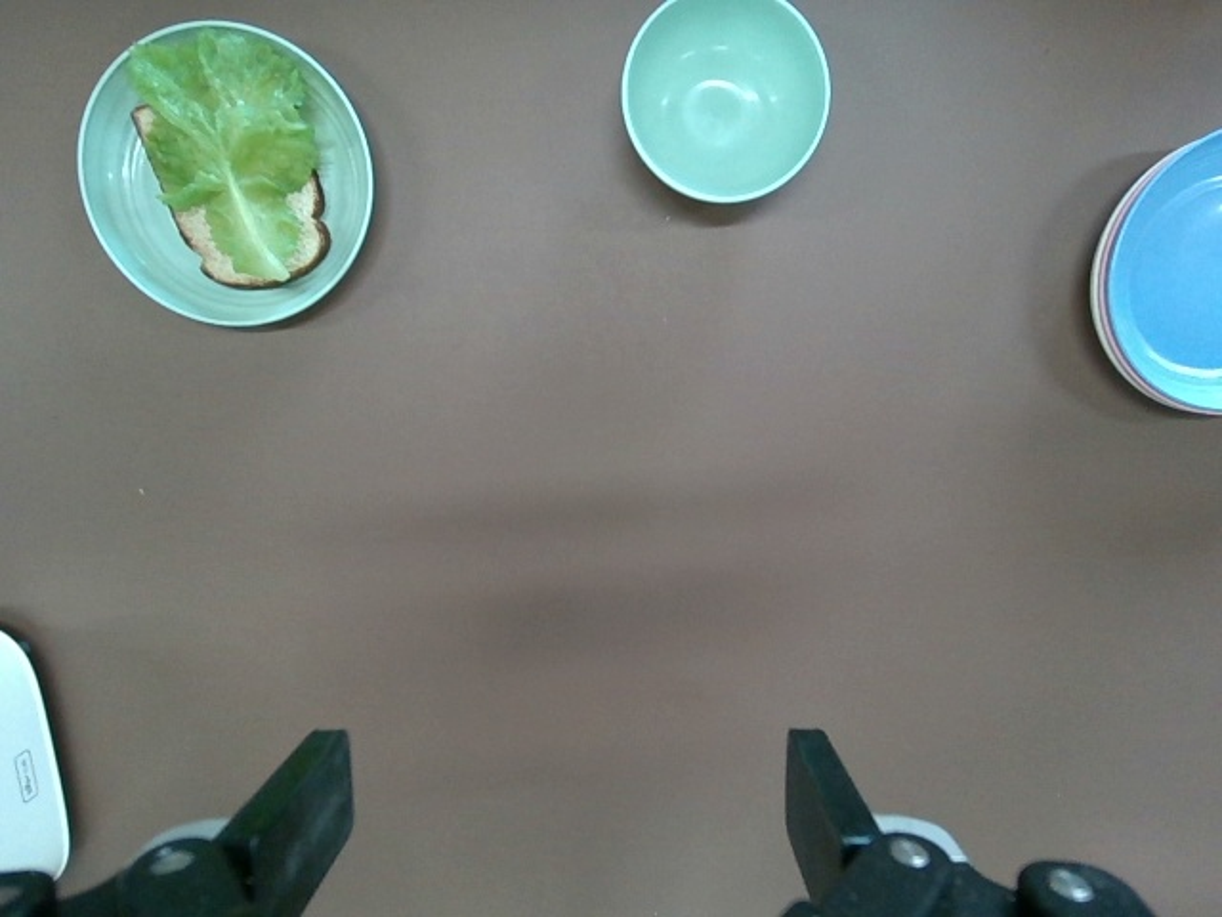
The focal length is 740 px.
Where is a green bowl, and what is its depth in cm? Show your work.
Pixel: (728, 81)
Endpoints: (621, 101), (829, 101)
Size in the image = 829 - 621 = 208 px
Actual size ≈ 13.6 cm
Depth = focal length * actual size / size in the image = 740 * 13.6 / 208 = 48.4 cm
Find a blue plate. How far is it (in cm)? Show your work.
Pixel: (1165, 272)
Endpoints: (1164, 169), (1164, 394)
Size in the image = 394 - 169 = 225 px
Actual size ≈ 15.8 cm
Depth = focal length * actual size / size in the image = 740 * 15.8 / 225 = 52.0 cm
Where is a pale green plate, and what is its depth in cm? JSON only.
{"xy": [134, 224], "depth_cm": 51.9}
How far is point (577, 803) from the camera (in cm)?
61.0
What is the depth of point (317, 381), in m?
0.55
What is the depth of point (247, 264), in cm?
49.6
